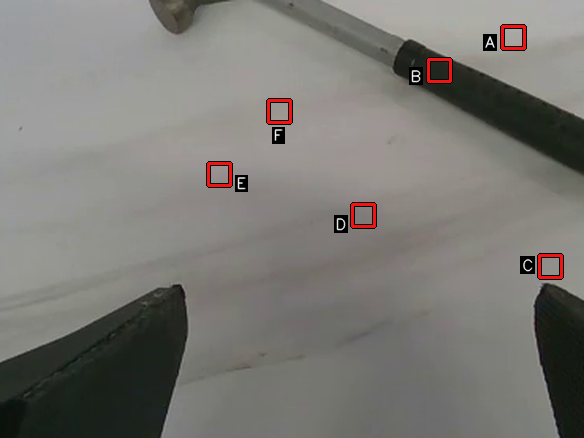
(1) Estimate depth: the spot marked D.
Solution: 9 inches.
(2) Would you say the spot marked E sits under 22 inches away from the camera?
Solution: Yes.
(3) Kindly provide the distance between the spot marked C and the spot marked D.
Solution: 3 inches.
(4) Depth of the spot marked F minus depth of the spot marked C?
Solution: 2 inches.
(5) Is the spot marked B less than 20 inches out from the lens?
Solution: Yes.
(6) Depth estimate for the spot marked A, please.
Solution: 10 inches.
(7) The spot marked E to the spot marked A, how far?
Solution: 5 inches.
